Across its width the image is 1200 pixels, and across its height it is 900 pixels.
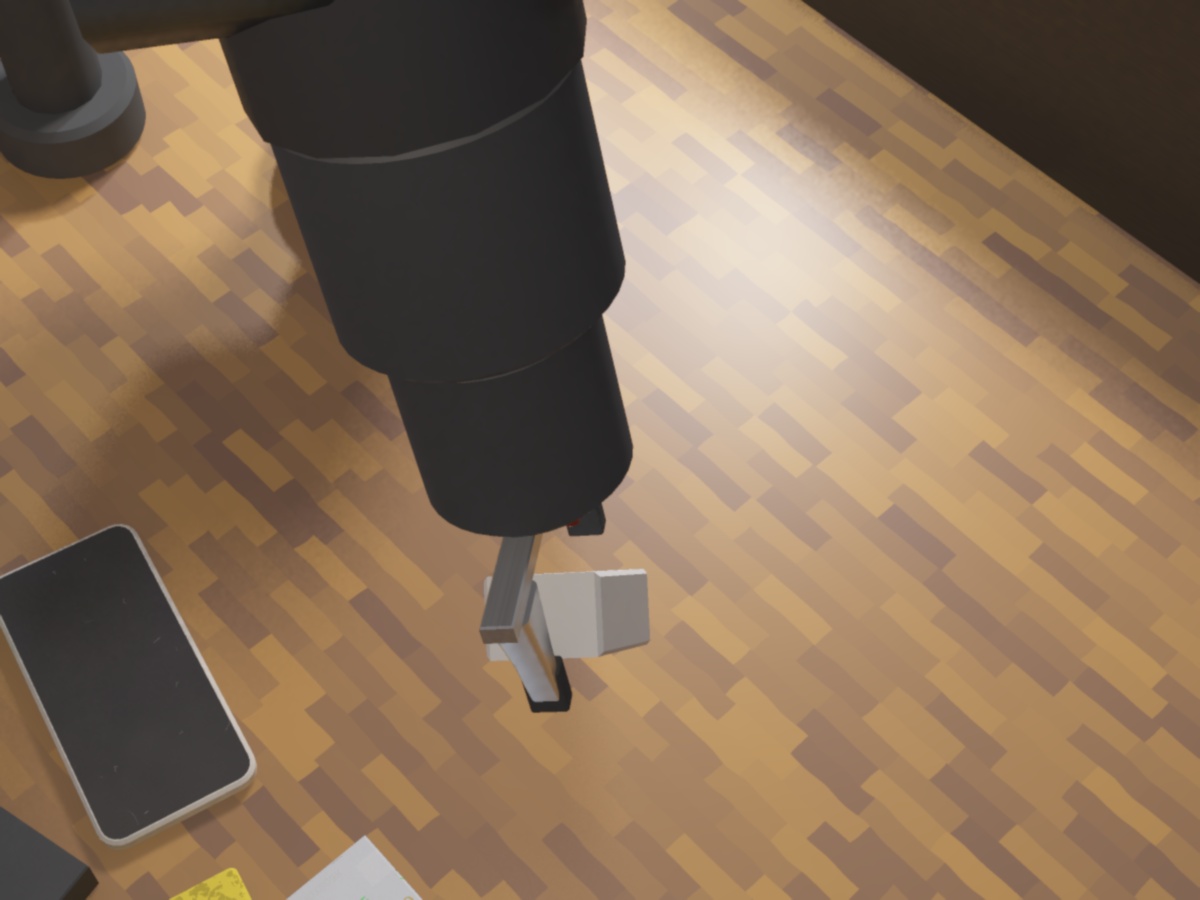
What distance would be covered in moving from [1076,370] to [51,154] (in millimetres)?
534

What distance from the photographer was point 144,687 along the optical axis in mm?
802

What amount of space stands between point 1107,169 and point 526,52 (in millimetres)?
628

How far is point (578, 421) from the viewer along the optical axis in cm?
45.4

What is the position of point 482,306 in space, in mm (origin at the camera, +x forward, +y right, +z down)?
(413, -26, -32)

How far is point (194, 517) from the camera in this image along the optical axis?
85.9 centimetres

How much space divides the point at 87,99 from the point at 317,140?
61.5 centimetres

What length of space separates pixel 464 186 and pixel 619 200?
58.1 cm

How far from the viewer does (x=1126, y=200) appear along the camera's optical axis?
94.7cm

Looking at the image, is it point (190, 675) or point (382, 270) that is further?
point (190, 675)

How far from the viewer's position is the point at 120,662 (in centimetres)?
80.8

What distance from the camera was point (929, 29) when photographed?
985 millimetres

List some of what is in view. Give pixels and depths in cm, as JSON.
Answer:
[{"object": "phone", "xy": [122, 687], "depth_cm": 80.2}]

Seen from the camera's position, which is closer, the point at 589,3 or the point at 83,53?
the point at 83,53

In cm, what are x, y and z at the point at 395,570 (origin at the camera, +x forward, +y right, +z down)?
(84.5, -9.4, 5.5)

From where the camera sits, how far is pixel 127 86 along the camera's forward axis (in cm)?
96.3

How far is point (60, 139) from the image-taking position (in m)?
0.944

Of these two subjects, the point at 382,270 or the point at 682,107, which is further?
the point at 682,107
